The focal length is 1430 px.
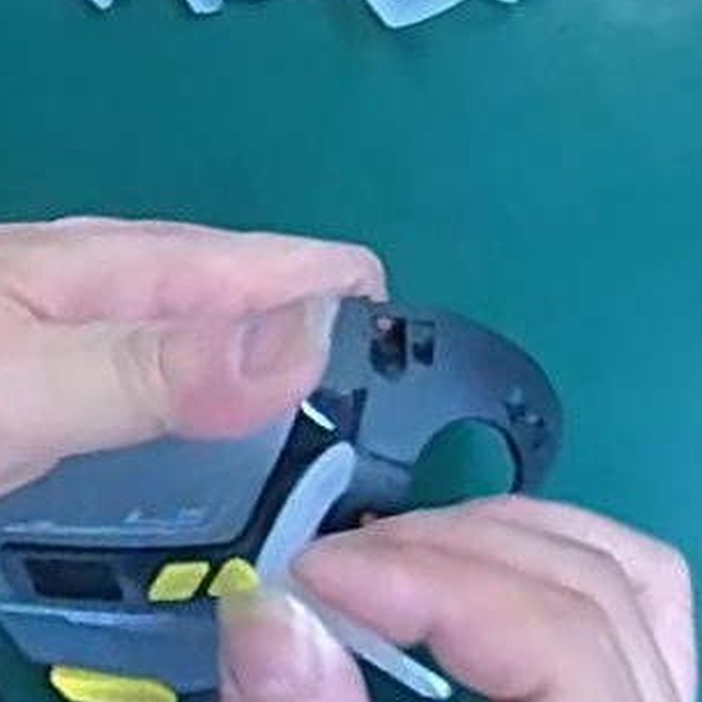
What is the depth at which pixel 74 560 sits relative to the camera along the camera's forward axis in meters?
0.278

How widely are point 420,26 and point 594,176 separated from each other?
0.057 metres

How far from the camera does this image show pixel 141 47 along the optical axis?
0.358 meters

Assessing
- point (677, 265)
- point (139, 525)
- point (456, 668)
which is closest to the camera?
point (456, 668)

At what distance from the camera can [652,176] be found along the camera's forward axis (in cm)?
35.4

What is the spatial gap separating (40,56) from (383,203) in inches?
3.73

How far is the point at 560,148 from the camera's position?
355 mm

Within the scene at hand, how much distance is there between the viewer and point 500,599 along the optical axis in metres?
0.221

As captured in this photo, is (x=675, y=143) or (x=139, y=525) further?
(x=675, y=143)

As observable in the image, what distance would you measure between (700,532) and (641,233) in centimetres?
7.2

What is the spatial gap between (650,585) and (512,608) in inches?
2.07

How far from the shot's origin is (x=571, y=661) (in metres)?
0.218

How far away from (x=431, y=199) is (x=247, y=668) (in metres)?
0.160

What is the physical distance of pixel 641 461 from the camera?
343mm

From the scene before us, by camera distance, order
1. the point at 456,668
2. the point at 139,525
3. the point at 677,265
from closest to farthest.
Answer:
the point at 456,668 → the point at 139,525 → the point at 677,265

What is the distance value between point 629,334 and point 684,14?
83mm

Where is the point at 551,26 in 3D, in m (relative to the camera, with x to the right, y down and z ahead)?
(0.050, -0.081, 0.354)

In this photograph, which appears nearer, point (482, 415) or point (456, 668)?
point (456, 668)

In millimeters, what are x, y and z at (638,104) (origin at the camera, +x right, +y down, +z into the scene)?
(72, -62, 356)

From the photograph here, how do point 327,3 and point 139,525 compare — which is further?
point 327,3

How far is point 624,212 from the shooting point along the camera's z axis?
352 mm

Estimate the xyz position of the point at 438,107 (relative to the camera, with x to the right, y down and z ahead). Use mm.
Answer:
(22, -61, 356)

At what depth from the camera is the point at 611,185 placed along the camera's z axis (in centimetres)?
35.3
